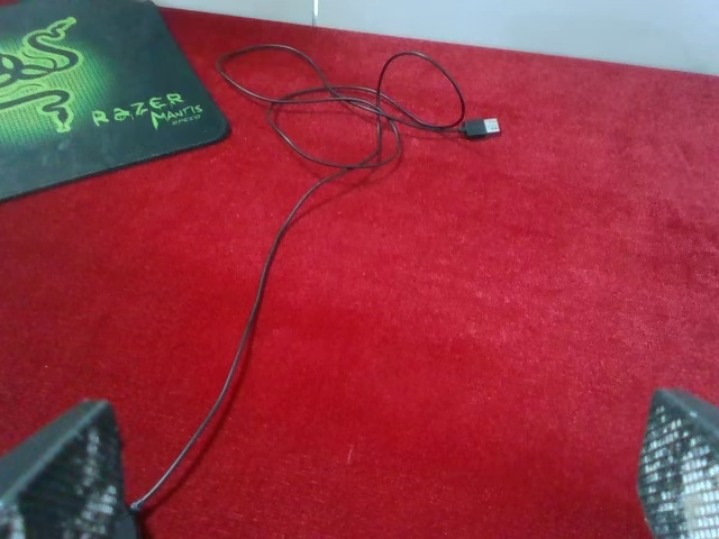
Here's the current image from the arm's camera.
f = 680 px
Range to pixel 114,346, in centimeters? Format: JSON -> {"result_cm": 41.7}
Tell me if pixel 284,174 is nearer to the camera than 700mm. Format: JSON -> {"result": true}
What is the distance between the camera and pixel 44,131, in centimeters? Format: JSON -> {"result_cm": 52.4}
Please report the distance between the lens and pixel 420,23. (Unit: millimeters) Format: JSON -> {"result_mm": 642}
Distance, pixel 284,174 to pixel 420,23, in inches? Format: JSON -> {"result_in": 9.0}
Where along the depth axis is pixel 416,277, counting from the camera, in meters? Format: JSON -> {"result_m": 0.466}
